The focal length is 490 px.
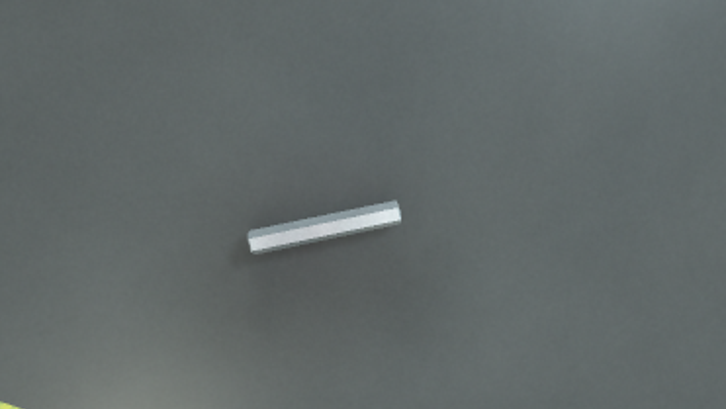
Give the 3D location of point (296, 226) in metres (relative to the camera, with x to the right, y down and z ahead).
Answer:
(-0.018, 0.006, 0.139)

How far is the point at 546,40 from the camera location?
0.142m

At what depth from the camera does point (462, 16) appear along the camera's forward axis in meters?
0.139

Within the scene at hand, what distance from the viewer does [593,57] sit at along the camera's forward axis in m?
0.143

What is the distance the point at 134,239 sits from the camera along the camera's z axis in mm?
142

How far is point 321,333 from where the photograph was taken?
0.149 meters

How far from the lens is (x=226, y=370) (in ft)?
0.489

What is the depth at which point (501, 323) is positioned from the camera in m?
0.153

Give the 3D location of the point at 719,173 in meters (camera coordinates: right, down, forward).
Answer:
(0.116, -0.010, 0.151)

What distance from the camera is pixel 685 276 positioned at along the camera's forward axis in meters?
0.155

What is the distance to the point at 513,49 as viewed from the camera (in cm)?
14.1

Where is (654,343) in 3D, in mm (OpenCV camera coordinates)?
(99, 47, 158)
